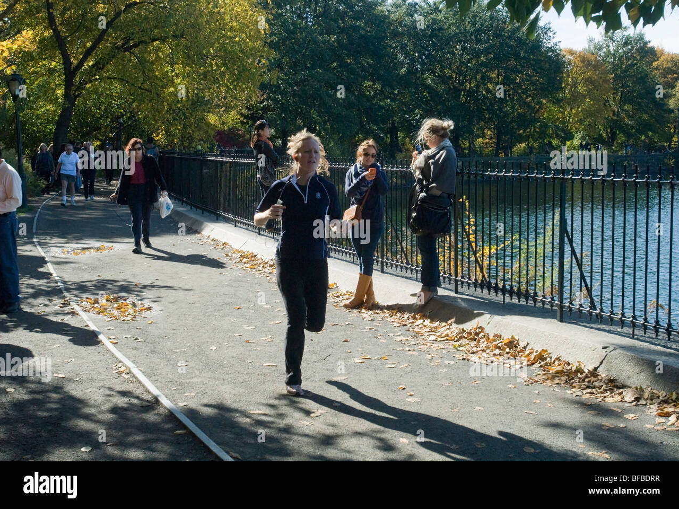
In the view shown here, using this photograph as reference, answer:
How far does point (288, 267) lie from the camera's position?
6.35 m

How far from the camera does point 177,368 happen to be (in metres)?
7.32

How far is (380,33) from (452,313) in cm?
5213

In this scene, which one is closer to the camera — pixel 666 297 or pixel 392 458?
pixel 392 458

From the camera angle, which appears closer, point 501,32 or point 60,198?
point 60,198

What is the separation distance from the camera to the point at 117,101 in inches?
1788

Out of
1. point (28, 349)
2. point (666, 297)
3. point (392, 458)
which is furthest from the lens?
point (666, 297)

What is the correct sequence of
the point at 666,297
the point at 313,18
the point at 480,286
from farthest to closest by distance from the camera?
the point at 313,18
the point at 666,297
the point at 480,286

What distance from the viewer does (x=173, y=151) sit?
86.6ft

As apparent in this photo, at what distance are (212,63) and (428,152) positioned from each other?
27.2 metres

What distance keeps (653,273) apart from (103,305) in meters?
10.6

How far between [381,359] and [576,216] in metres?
18.7

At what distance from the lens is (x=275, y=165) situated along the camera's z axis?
534 inches

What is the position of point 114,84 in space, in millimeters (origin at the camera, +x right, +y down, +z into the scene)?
(-10853, -8239, 37873)

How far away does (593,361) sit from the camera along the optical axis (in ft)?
22.4

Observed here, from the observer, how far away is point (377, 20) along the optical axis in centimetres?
5815

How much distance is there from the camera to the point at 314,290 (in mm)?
6422

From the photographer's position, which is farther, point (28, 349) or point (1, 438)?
point (28, 349)

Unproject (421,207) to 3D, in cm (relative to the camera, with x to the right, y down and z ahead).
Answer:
(94, -54, 894)

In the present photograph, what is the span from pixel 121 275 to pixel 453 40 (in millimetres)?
56263

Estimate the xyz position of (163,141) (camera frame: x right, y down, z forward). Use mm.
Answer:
(-9842, -6339, 43871)

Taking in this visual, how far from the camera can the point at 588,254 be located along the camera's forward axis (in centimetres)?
1666

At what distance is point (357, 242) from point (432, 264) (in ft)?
3.83
